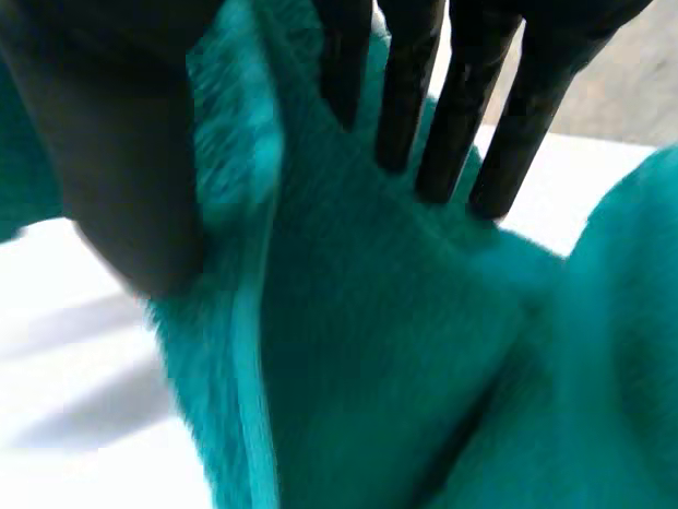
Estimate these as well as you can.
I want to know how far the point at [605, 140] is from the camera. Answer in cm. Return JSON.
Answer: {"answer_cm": 60.2}
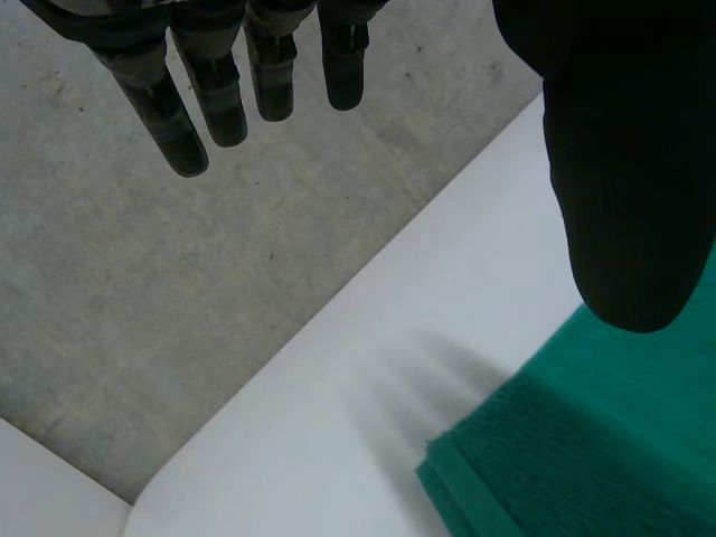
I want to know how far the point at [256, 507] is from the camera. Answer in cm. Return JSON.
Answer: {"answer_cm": 35.4}
